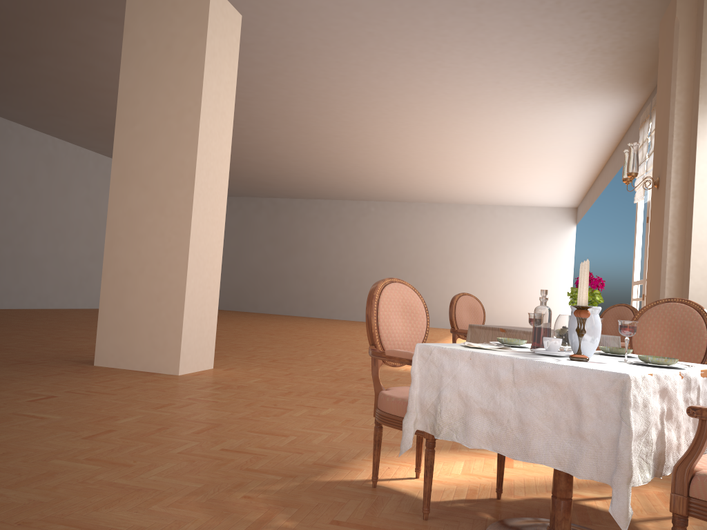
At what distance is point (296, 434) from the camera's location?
11.7 feet

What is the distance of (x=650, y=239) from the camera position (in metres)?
5.25

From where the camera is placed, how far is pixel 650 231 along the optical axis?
5276mm

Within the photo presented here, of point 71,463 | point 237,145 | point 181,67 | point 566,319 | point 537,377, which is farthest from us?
point 237,145

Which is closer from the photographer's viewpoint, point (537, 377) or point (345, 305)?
point (537, 377)

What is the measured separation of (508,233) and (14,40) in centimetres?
1444

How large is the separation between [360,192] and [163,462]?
53.7ft

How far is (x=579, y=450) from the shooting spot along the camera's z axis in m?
1.72

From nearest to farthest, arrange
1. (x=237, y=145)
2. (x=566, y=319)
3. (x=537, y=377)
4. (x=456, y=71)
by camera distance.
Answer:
(x=537, y=377), (x=566, y=319), (x=456, y=71), (x=237, y=145)

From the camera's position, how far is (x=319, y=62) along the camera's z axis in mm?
8427

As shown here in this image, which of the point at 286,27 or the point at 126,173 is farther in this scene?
the point at 286,27

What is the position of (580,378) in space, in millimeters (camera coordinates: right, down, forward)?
(641, 300, 1730)

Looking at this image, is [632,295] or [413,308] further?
[632,295]

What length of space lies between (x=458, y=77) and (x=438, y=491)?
7069 millimetres

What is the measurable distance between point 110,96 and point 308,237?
10.6 meters

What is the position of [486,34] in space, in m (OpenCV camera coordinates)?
(1.56, -2.79, 7.17)

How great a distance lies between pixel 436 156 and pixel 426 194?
16.1 ft

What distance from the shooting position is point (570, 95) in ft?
29.6

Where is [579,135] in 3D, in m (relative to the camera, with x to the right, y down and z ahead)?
(4.07, -2.46, 11.01)

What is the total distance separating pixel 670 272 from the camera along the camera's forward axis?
4757 millimetres

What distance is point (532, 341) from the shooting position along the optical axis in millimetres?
2178

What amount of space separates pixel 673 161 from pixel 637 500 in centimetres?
303

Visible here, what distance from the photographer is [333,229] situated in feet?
67.5
